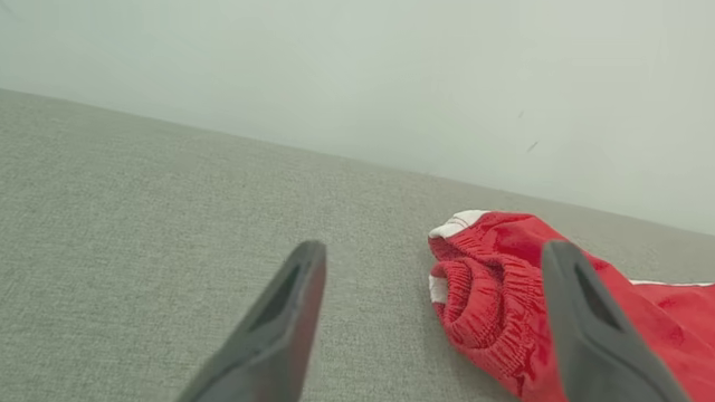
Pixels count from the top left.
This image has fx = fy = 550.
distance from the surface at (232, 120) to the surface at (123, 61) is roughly 12 cm
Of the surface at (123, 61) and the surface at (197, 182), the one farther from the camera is the surface at (123, 61).
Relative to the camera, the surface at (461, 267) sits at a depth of 28 cm.
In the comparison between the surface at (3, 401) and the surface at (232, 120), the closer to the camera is the surface at (3, 401).
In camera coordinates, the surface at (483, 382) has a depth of 27 cm.
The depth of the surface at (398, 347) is 27 cm.
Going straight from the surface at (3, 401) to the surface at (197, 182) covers 18 cm.
